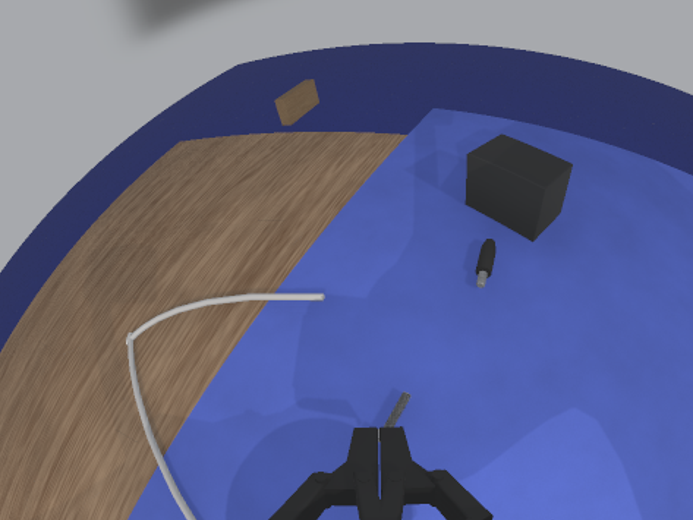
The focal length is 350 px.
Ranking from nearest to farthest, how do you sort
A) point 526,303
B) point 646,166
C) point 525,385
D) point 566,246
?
point 525,385 < point 526,303 < point 566,246 < point 646,166

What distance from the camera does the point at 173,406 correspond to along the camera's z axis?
19.1 cm

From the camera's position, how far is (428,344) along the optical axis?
185 millimetres

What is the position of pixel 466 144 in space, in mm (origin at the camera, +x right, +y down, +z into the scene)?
(118, -120, 326)

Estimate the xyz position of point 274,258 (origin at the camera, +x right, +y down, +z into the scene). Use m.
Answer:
(-0.055, -0.002, 0.262)

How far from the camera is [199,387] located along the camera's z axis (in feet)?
0.647

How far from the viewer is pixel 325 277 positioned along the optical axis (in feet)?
0.776

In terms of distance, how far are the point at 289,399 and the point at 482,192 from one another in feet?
0.624

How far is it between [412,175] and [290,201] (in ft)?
0.365

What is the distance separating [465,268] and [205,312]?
18.5 cm

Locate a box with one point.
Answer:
(516, 185)

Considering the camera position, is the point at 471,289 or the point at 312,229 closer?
the point at 471,289

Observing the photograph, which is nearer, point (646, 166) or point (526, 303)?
point (526, 303)

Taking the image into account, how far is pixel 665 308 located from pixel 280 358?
0.256m

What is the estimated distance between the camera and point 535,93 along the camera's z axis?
2.243 m

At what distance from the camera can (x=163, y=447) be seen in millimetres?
172

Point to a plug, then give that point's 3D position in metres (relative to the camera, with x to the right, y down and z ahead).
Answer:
(485,262), at (0.086, 0.000, 0.203)

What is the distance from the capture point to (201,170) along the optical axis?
41.4cm

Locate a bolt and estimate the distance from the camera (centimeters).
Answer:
(397, 410), 15.6 centimeters

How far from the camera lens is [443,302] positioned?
7.97 inches
